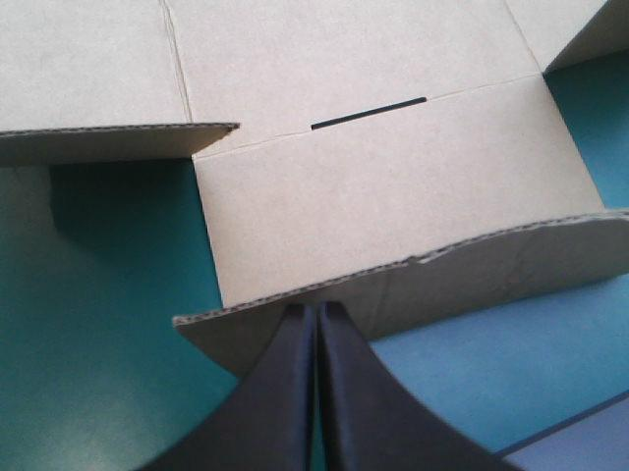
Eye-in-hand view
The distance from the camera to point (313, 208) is 23.2 centimeters.
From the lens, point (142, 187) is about 23.6 centimeters away.
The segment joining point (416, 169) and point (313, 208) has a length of 5.4 centimeters.
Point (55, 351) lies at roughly 21.2 centimeters from the camera.
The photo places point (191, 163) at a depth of 24.0 centimeters.
